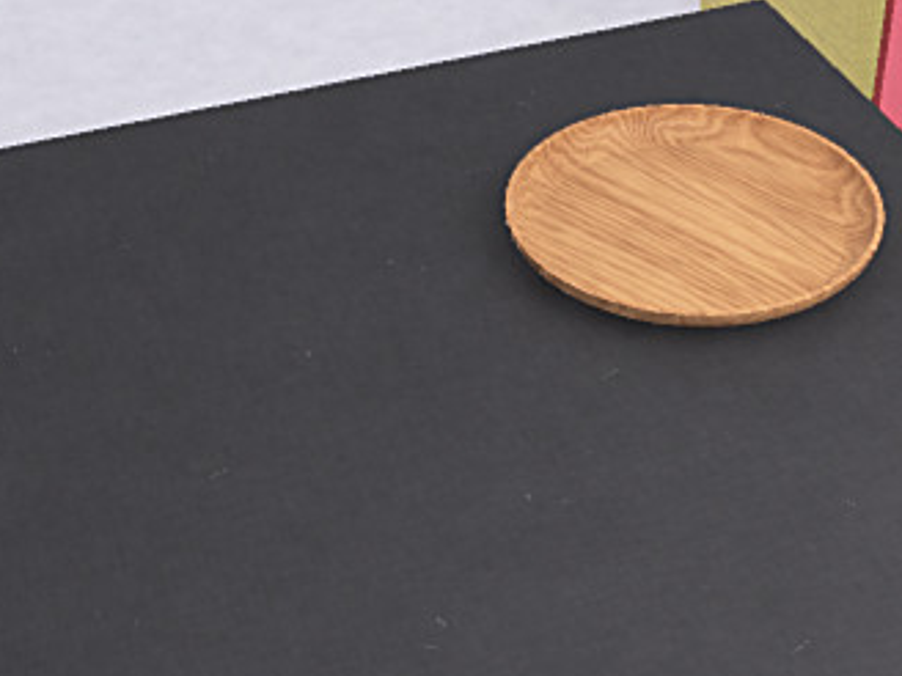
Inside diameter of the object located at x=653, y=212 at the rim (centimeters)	21
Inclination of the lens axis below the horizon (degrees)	38
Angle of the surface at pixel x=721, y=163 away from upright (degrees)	90
